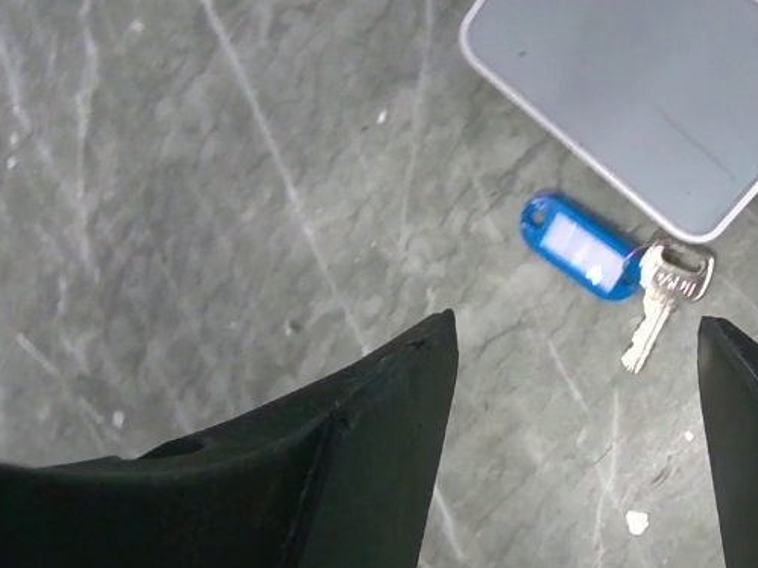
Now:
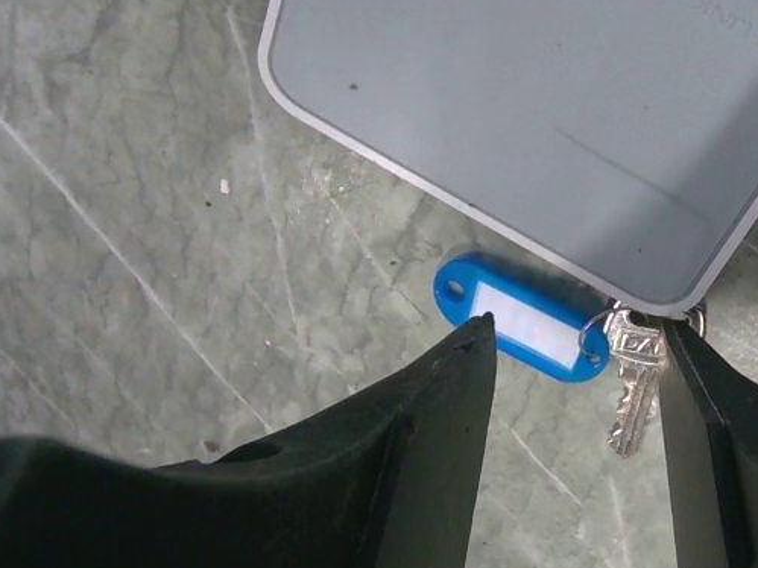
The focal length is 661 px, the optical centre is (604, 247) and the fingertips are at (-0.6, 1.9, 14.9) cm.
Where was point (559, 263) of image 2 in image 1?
[629, 195]
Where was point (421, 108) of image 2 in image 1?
[565, 76]
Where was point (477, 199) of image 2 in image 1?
[584, 143]
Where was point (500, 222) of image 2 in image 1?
[596, 161]
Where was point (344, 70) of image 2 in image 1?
[518, 42]
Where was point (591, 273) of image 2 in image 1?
[650, 204]
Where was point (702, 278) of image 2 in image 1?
[722, 221]
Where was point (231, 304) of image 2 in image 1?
[354, 208]
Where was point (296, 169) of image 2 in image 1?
[442, 113]
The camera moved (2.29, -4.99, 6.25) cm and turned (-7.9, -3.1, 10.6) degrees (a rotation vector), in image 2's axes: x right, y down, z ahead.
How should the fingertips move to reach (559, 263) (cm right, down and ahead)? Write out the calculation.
Match in image 1: (629, 195)
Lens distortion: small
Without the rotation = (629, 195) rotated by (7.9, 3.1, -10.6) degrees = (647, 95)
Disparity in y = 95 - 263 = -168 px
Pixels from centre = 95 - 247 = -152 px
Depth = (focal length × move down - pixels from centre × move ahead) / disparity = (661 × (-4.99) - (-152) × 6.25) / (-168) = (-3298.39 - (-950)) / (-168) = -2348.39 / (-168) = 14.0 cm
Right of the camera = (x - centre x) × depth / focal length = (559 - 604) × 14.0 / 661 = -1.0 cm
Down from the camera = (y - centre y) × depth / focal length = (263 - 247) × 14.0 / 661 = 0.3 cm
From the fingertips = (right, down, depth) - fingertips = (-1.0, 0.3, 14.0) - (-0.6, 1.9, 14.9) = (-0.4, -1.6, -0.9) cm
Is that point where the fingertips would close? maybe
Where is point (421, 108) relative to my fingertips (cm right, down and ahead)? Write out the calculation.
Match in image 1: (565, 76)
Lens distortion: small
Without the rotation = (565, 76) rotated by (7.9, 3.1, -10.6) degrees = (559, -17)
Disparity in x = 559 - 421 = 138 px
Pixels from centre = 559 - 604 = -45 px
Depth = (focal length × move right - pixels from centre × move ahead) / disparity = (661 × 2.29 - (-45) × 6.25) / 138 = (1513.69 - (-281.25)) / 138 = 1794.94 / 138 = 13.0 cm
Right of the camera = (x - centre x) × depth / focal length = (421 - 604) × 13.0 / 661 = -3.6 cm
Down from the camera = (y - centre y) × depth / focal length = (108 - 247) × 13.0 / 661 = -2.7 cm
From the fingertips = (right, down, depth) - fingertips = (-3.6, -2.7, 13.0) - (-0.6, 1.9, 14.9) = (-3.0, -4.6, -1.9) cm
Is that point where the fingertips would close? no
